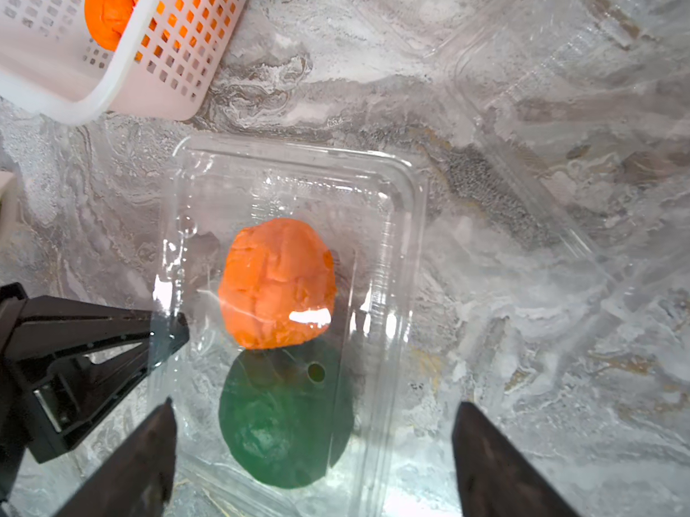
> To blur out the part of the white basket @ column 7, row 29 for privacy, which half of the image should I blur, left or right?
left
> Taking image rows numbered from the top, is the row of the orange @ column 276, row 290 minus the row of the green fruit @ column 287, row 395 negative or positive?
negative
